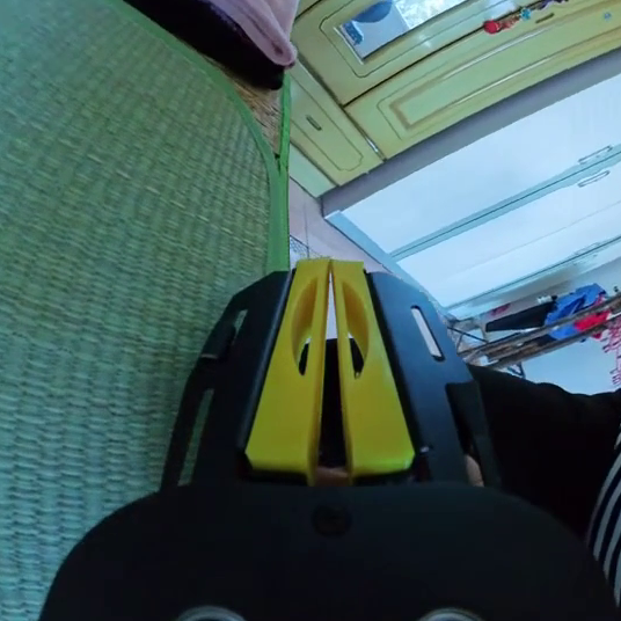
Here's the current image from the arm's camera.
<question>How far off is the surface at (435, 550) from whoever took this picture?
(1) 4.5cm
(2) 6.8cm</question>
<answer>(1) 4.5cm</answer>
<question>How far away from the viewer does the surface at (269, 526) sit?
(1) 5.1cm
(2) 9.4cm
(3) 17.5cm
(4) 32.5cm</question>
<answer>(1) 5.1cm</answer>
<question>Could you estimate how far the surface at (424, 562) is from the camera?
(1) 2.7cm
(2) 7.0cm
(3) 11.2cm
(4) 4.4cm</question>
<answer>(4) 4.4cm</answer>
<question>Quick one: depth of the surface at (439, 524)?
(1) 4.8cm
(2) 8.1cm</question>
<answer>(1) 4.8cm</answer>
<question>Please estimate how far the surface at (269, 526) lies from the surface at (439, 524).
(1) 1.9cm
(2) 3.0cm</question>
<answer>(2) 3.0cm</answer>
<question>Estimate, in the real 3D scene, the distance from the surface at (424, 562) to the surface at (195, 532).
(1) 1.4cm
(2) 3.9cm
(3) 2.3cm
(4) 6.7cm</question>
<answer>(2) 3.9cm</answer>
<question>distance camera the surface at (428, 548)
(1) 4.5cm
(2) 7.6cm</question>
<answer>(1) 4.5cm</answer>
